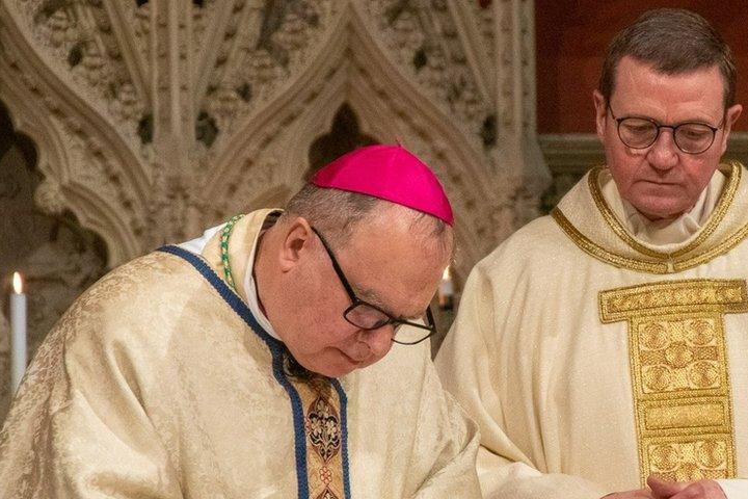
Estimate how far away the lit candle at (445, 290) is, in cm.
1219.5
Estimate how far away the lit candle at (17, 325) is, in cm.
823.4
